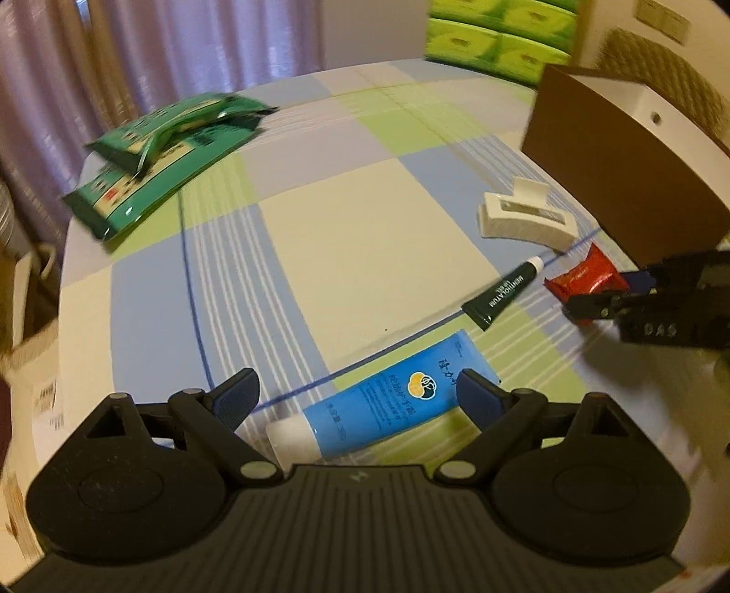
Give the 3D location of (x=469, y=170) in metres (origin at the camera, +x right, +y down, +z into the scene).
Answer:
(0.112, -0.123, 0.319)

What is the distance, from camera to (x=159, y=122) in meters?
0.30

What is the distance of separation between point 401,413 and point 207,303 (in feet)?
0.50

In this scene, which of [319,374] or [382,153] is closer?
[319,374]

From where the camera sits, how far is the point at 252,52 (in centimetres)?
101.4

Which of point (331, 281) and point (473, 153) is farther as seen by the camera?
point (473, 153)

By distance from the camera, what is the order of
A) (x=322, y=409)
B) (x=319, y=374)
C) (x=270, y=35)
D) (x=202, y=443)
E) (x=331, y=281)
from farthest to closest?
(x=270, y=35) → (x=331, y=281) → (x=319, y=374) → (x=322, y=409) → (x=202, y=443)

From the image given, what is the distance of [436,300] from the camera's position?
0.23 meters

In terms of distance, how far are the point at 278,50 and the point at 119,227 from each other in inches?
46.88

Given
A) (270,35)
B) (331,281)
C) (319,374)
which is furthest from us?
(270,35)

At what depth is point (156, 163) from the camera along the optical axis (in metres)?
0.28

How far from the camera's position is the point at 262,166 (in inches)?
12.53

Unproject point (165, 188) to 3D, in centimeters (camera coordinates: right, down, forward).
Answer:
(-18.8, -10.0, 28.4)

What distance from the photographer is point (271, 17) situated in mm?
926

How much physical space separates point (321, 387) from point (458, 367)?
0.09 meters

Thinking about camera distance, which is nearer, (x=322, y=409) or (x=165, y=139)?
(x=322, y=409)

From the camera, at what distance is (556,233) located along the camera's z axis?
0.24 m

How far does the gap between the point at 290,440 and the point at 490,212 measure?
21.3 cm

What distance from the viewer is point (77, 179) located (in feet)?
3.00

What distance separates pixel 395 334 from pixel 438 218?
4.59 inches

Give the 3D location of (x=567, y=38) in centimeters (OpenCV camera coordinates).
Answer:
(36.0, -43.6, 37.9)

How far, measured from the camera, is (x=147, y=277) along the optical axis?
239 mm

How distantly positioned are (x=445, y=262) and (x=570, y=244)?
11.5cm
